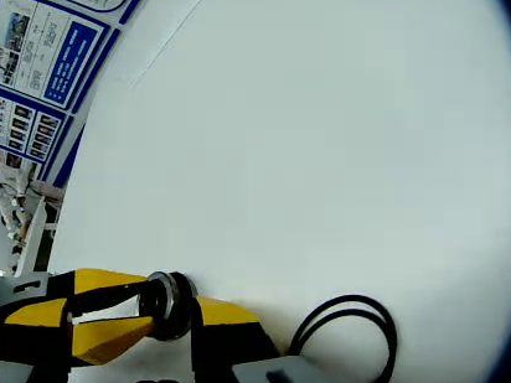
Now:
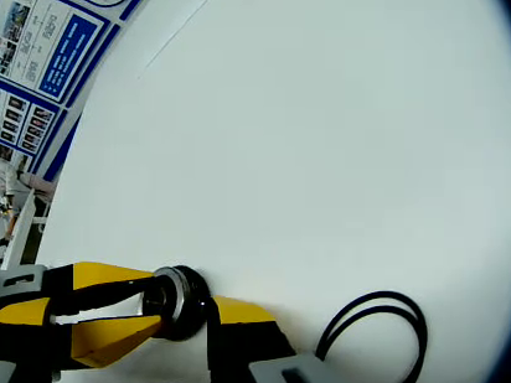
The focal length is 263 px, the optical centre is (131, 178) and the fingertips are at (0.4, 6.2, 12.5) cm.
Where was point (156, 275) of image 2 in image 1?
[150, 280]
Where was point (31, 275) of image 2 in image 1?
[38, 282]
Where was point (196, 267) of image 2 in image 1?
[184, 271]
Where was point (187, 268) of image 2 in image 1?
[177, 273]
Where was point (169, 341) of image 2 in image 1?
[160, 340]
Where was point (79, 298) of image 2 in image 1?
[84, 300]
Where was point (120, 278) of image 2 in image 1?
[117, 282]
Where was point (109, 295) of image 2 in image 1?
[110, 298]
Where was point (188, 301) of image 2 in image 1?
[177, 303]
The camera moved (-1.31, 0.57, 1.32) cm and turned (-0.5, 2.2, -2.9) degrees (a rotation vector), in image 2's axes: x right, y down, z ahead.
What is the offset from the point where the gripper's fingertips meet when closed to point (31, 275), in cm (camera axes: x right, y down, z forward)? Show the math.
Same point in image 1: (38, 282)
Lens distortion: too large to triangulate
Depth: about 15.7 cm
Right of the camera: about -6.6 cm
Down from the camera: about 6.5 cm
Offset = (right, down, depth) - fingertips = (-6.6, 6.5, 15.7) - (0.4, 6.2, 12.5) = (-7.0, 0.3, 3.2) cm
Between the fingers? no
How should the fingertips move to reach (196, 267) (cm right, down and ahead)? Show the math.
Same point in image 1: (184, 271)
Lens distortion: small
Corrected for the turn = (184, 271) rotated by (0.5, -2.2, 2.9) degrees = (169, 270)
Disparity in x = 169 - 196 = -27 px
Pixels from centre = 169 - 131 = 38 px
Depth = (focal length * move right - pixels from centre * move ahead) / disparity = (263 * (-1.31) - 38 * 1.32) / (-27) = (-344.53 - 50.16) / (-27) = -394.69 / (-27) = 14.6 cm
Right of the camera: about 3.8 cm
Down from the camera: about 5.2 cm
Offset = (right, down, depth) - fingertips = (3.8, 5.2, 14.6) - (0.4, 6.2, 12.5) = (3.4, -1.0, 2.1) cm
Between the fingers? no
